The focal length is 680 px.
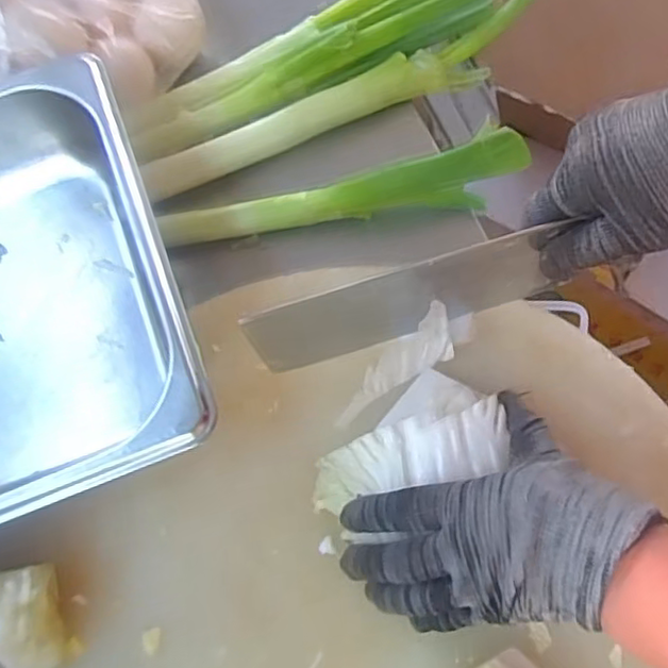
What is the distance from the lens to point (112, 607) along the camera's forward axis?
0.409 m

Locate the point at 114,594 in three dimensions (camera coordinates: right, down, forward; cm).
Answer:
(-13.0, 15.6, 41.1)

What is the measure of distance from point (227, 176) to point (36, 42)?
0.453 ft

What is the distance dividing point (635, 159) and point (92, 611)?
0.389 m

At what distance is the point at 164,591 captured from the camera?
40.9 cm

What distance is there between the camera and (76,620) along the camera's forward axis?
40.8cm

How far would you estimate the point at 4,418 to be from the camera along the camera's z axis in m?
0.452

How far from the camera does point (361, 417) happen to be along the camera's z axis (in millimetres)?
422

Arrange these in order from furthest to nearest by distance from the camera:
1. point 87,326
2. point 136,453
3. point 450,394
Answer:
1. point 87,326
2. point 450,394
3. point 136,453

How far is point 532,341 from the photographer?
41.7 cm

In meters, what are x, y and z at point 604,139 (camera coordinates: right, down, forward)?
(0.130, -0.093, 0.322)

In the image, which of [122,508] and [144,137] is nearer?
[122,508]

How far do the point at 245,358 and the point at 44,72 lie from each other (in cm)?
21.3

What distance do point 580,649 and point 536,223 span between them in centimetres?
24.5

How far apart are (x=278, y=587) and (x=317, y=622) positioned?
0.103 ft

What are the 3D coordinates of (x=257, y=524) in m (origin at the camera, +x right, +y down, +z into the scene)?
(-0.046, 0.117, 0.415)

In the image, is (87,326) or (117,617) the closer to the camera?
(117,617)

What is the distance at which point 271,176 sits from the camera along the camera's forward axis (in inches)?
20.17

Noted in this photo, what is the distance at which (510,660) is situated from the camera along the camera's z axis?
13.98 inches

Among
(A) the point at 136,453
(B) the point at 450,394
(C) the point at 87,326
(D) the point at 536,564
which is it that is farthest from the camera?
(C) the point at 87,326

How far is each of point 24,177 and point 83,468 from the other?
223 mm

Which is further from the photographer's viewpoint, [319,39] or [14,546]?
[319,39]

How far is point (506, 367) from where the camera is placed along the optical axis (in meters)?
0.410
